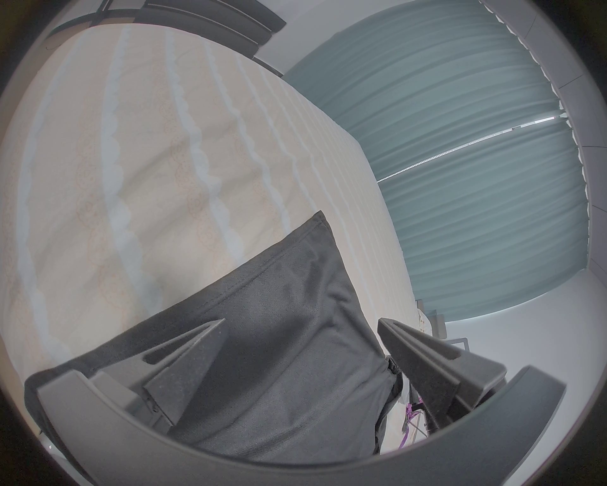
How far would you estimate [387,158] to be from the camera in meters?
1.246

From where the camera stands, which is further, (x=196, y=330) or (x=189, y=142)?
(x=189, y=142)

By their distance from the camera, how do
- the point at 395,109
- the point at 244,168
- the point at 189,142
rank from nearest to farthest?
the point at 189,142 → the point at 244,168 → the point at 395,109

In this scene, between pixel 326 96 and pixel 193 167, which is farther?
pixel 326 96

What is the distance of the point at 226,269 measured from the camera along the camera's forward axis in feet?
0.406

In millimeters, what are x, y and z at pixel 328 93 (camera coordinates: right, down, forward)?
(254, -1491, 1274)

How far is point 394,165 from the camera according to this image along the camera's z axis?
123.4cm

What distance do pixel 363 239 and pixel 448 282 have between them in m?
1.595

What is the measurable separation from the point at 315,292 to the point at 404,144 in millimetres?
1547

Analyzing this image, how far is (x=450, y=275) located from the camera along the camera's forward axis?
123.4 cm

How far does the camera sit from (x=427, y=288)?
1.404m

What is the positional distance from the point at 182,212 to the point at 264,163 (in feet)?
0.413

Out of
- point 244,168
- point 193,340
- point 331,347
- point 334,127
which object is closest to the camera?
point 193,340

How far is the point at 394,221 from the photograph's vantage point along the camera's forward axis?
4.584ft

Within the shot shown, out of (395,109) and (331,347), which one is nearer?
(331,347)

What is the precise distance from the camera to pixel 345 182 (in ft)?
1.429

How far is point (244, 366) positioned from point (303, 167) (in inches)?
11.27

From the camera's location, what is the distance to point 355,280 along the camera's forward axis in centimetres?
30.5

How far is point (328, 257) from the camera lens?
0.228m

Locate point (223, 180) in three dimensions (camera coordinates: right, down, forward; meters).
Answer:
(-0.076, -0.060, 0.141)

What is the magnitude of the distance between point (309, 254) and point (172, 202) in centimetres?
15.4

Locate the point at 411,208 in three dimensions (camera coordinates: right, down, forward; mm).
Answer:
(964, -308, 1277)

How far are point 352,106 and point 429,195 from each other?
3.520ft
